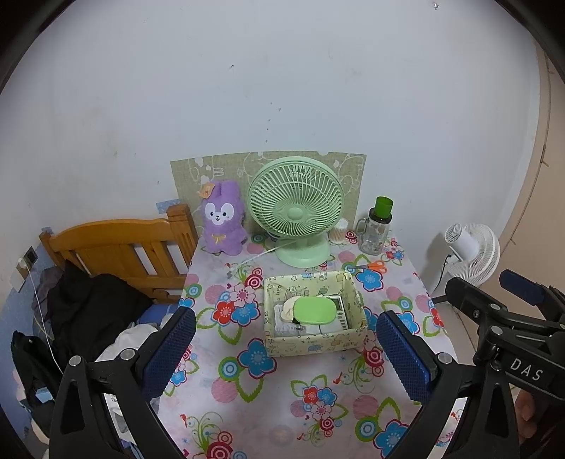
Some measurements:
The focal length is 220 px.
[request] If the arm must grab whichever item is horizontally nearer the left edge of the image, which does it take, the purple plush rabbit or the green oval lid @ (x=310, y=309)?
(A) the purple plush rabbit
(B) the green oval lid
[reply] (A) the purple plush rabbit
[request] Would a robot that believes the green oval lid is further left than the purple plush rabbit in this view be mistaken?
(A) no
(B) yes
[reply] (B) yes
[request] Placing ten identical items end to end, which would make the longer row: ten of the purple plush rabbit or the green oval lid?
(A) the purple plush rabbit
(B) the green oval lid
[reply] (A) the purple plush rabbit
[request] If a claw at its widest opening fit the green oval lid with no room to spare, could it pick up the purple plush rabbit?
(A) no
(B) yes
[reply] (A) no
